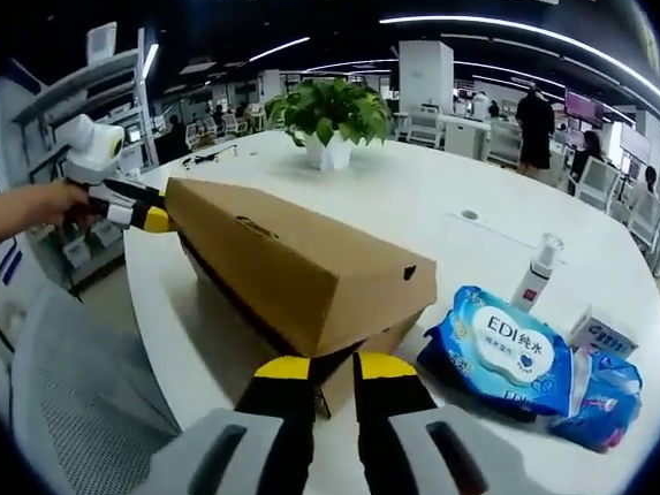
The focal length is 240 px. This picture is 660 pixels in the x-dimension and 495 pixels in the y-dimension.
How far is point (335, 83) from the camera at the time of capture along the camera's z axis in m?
0.557

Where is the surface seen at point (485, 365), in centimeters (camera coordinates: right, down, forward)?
(13.8, 10.6, 16.5)

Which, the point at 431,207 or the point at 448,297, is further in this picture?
the point at 431,207

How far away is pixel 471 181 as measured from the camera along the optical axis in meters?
0.636

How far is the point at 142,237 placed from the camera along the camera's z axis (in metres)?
0.473

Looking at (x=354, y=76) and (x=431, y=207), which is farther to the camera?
(x=354, y=76)

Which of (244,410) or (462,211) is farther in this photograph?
(462,211)

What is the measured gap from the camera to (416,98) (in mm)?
4364

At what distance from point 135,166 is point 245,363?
229.5 centimetres

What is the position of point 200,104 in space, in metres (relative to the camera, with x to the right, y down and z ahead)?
(-3.339, -3.682, 4.797)

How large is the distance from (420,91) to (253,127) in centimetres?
387.0

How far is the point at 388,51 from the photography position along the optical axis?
4.337 metres

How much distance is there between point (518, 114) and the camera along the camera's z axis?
5.516 ft

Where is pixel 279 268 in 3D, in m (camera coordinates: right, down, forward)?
(-0.024, 0.010, 0.111)

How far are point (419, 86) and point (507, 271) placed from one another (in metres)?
5.521

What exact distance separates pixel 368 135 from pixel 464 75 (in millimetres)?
6467

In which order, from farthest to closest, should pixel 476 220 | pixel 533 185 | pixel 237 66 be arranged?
pixel 237 66, pixel 533 185, pixel 476 220

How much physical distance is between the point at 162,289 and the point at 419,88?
5714 mm

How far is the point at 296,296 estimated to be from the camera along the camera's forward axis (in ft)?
0.337

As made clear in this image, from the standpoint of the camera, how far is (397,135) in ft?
11.315

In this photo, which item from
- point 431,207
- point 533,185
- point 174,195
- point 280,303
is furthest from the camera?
point 533,185

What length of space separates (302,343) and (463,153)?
10.517ft

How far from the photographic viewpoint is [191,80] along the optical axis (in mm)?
4348
